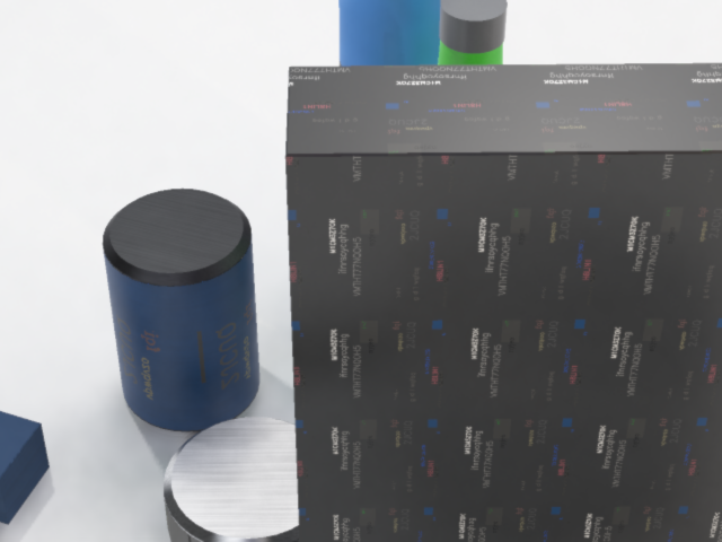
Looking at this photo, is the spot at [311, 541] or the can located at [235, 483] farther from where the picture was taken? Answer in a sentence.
Out of the spot at [311, 541] and the can located at [235, 483], the one further from the camera is the can located at [235, 483].
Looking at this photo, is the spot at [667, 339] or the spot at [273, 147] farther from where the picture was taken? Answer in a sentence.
Out of the spot at [667, 339] and the spot at [273, 147], the one further from the camera is the spot at [273, 147].
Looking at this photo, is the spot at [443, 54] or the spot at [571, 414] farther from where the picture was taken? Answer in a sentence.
Out of the spot at [443, 54] and the spot at [571, 414], the one further from the camera is the spot at [443, 54].
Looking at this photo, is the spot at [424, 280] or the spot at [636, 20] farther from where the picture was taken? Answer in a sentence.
Out of the spot at [424, 280] and the spot at [636, 20], the one further from the camera is the spot at [636, 20].
